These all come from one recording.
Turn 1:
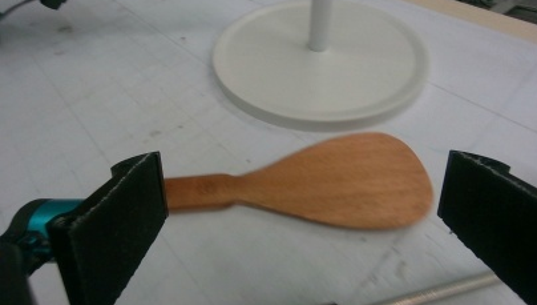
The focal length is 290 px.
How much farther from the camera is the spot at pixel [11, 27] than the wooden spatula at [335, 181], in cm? approximately 17.4 cm
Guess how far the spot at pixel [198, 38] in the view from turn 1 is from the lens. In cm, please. approximately 32.6 cm
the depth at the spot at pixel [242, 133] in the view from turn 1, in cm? approximately 23.0 cm
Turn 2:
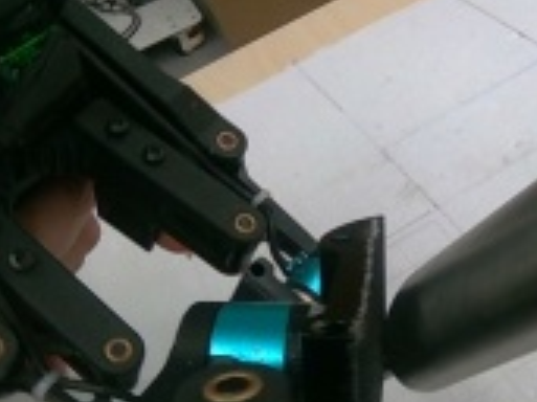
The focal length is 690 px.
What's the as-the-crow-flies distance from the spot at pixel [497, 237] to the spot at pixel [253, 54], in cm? approximately 51.1 cm
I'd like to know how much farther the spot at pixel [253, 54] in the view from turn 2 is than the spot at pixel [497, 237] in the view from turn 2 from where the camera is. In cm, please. approximately 49.5 cm
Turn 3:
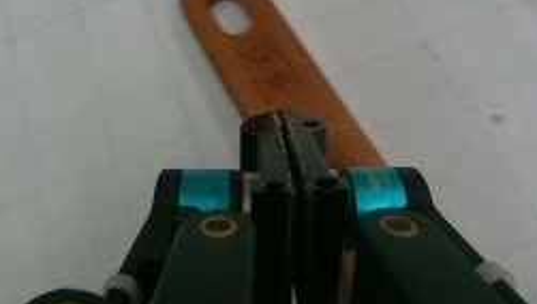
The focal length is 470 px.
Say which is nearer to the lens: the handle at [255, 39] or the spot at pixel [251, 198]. the spot at pixel [251, 198]
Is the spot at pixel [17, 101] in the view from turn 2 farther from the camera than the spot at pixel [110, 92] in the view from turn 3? yes
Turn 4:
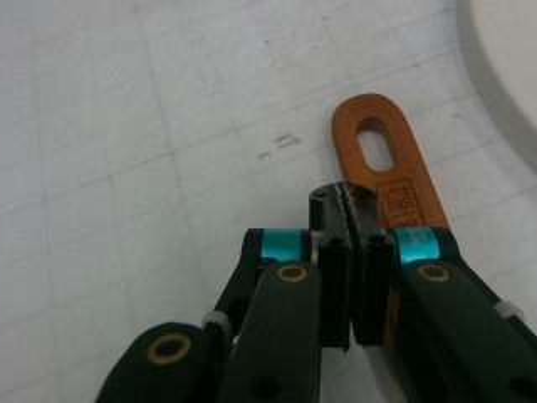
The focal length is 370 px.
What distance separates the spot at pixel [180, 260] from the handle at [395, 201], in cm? approximately 6.9 cm
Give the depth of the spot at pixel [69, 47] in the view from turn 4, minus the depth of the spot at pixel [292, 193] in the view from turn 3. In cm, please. 9.3 cm
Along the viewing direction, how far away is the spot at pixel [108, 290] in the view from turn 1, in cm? approximately 6.4 cm
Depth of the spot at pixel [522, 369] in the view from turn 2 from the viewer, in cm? approximately 26.4 cm
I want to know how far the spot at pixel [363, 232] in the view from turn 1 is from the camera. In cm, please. approximately 17.5 cm
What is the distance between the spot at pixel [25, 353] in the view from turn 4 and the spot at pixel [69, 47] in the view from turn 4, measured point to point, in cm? approximately 12.3 cm
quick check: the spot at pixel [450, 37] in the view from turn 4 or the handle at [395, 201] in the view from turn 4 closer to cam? the handle at [395, 201] in the view from turn 4
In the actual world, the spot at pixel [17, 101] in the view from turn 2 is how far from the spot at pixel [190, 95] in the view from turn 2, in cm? approximately 3.8 cm
